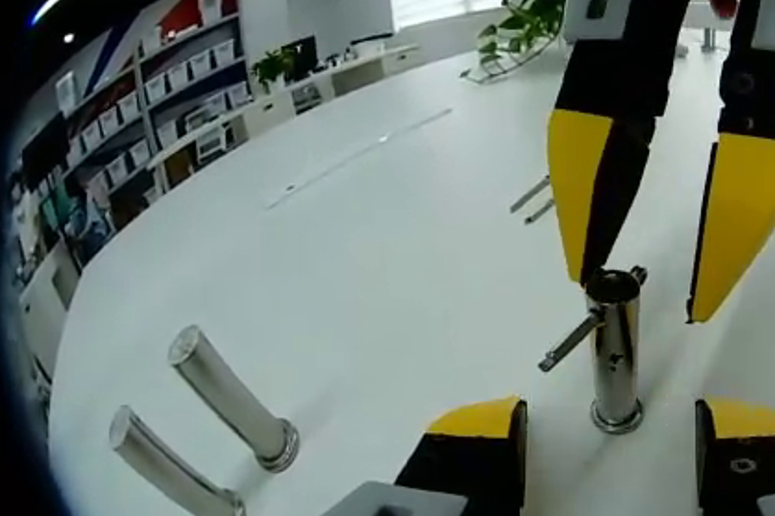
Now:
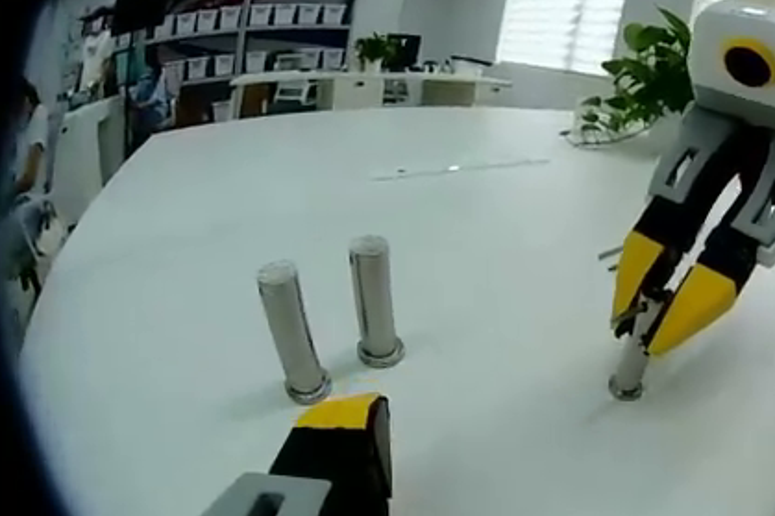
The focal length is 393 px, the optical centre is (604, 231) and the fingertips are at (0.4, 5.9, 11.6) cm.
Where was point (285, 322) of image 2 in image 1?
[153, 467]
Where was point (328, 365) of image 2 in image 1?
[234, 485]
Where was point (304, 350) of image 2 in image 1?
[193, 489]
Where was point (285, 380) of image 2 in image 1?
out of view
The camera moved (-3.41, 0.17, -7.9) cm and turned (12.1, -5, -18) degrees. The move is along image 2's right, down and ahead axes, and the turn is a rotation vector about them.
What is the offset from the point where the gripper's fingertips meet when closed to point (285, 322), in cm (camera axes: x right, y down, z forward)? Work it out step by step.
Match in image 1: (153, 467)
Lens distortion: too large to triangulate
Estimated depth ≈ 11.7 cm
Right of the camera ≈ -13.0 cm
Down from the camera ≈ 3.7 cm
Offset = (right, down, depth) - fingertips = (-13.0, 3.7, 11.7) - (0.4, 5.9, 11.6) = (-13.4, -2.2, 0.1) cm
Between the fingers? no
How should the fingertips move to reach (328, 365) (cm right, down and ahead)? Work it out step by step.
Match in image 1: (234, 485)
Lens distortion: too large to triangulate
Estimated depth ≈ 15.6 cm
Right of the camera ≈ -14.2 cm
Down from the camera ≈ 6.8 cm
Offset = (right, down, depth) - fingertips = (-14.2, 6.8, 15.6) - (0.4, 5.9, 11.6) = (-14.6, 0.9, 4.0) cm
Between the fingers? no
